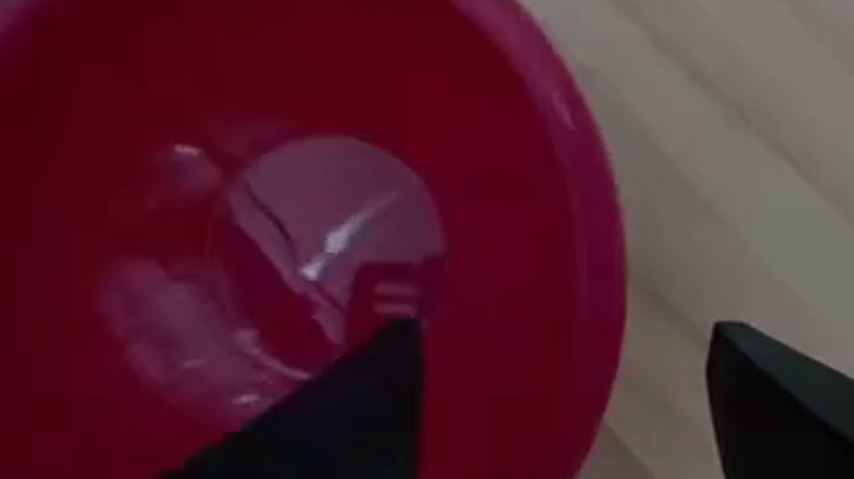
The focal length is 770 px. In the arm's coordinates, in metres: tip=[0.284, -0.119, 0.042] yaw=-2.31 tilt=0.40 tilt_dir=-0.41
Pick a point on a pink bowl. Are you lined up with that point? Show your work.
Pink bowl: at (253, 145)
Spot straight below the gripper: (564, 348)
Gap right in the image ≈ -0.060 m
Gap up in the image ≈ 0.033 m
Image right, in the arm's axes = (cos(yaw), sin(yaw)) = (cos(-2.31), sin(-2.31)) = (-0.674, -0.739)
Image up, in the arm's axes = (-sin(yaw), cos(yaw)) = (0.739, -0.674)
Move = gap right × image right + gap up × image up = -0.060 × (-0.674, -0.739) + 0.033 × (0.739, -0.674) = (0.065, 0.022) m
Target = tip + move = (0.284, -0.119) + (0.065, 0.022) = (0.349, -0.097) m
Distance to move = √(0.065² + 0.022²) = 0.069 m
Lined up (within 0.02 m)? 0.069 ≥ 0.02, so no
